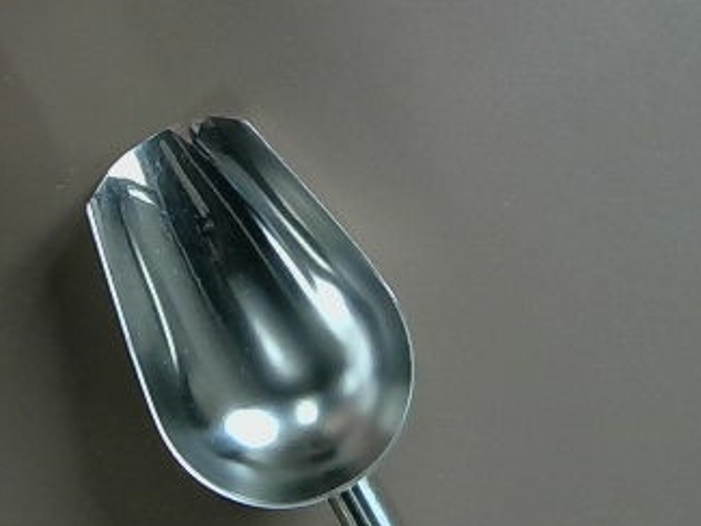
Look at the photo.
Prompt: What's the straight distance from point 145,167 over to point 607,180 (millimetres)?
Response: 184 millimetres.

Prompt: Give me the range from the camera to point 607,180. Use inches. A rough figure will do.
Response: 16 inches.

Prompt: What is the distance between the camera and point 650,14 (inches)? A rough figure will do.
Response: 16 inches.

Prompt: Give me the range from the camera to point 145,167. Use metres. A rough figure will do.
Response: 0.38 metres.

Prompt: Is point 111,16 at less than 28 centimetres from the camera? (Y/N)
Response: N.

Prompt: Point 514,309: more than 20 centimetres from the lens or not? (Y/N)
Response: Y.

